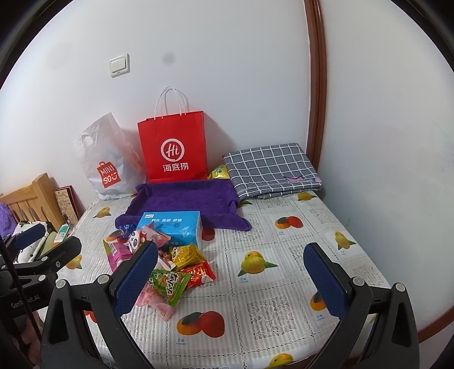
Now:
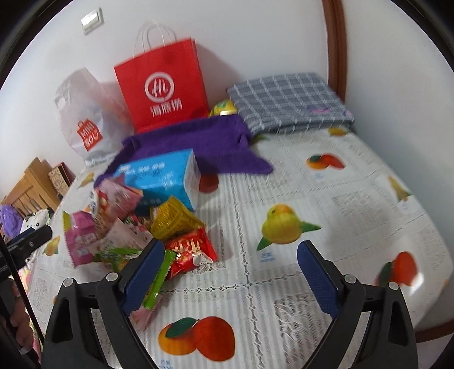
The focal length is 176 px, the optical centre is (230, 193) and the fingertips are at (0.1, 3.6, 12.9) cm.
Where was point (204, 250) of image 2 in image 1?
[207, 274]
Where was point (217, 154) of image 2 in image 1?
[214, 215]
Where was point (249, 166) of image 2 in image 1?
[235, 225]
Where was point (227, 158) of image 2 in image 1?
[221, 218]
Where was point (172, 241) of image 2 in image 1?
[188, 268]
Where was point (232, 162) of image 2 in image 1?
[224, 221]
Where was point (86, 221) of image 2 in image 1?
[125, 250]
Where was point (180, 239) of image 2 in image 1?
[193, 267]
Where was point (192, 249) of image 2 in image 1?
[201, 273]
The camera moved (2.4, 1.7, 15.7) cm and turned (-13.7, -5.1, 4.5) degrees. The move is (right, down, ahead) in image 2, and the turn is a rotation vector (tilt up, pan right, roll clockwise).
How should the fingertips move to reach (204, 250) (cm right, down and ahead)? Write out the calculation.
Same point in image 1: (207, 274)
Lens distortion: small
Corrected for the turn = (207, 274) rotated by (13.7, 5.1, -4.5) degrees = (228, 228)
Shift in x = 228 - 204 = 24 px
Pixels from centre = 228 - 230 = -2 px
Depth = (focal length × move right - pixels from centre × move ahead) / shift = (176 × 2.4 - (-2) × 15.7) / 24 = (422.4 - (-31.4)) / 24 = 453.8 / 24 = 18.9 cm
Right of the camera ≈ -3.0 cm
Down from the camera ≈ 6.5 cm
Offset = (right, down, depth) - fingertips = (-3.0, 6.5, 18.9) - (0.1, 3.6, 12.9) = (-3.1, 2.9, 6.0) cm
Is that point where the fingertips would close? no
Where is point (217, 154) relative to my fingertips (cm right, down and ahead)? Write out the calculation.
Same point in image 1: (214, 215)
Lens distortion: too large to triangulate
Depth by eye ≈ 29.5 cm
Right of the camera = (x - centre x) × depth / focal length = (217 - 230) × 29.5 / 176 = -2.2 cm
Down from the camera = (y - centre y) × depth / focal length = (154 - 193) × 29.5 / 176 = -6.5 cm
Offset = (right, down, depth) - fingertips = (-2.2, -6.5, 29.5) - (0.1, 3.6, 12.9) = (-2.3, -10.1, 16.6) cm
Is that point where the fingertips would close? no
